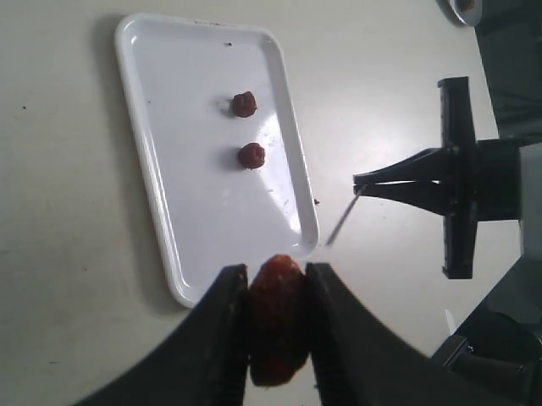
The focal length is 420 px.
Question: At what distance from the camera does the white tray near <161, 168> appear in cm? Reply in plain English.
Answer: Roughly 36.4 cm.

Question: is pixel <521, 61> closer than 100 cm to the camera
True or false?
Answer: False

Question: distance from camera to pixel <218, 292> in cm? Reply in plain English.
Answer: 9.8 cm, roughly.

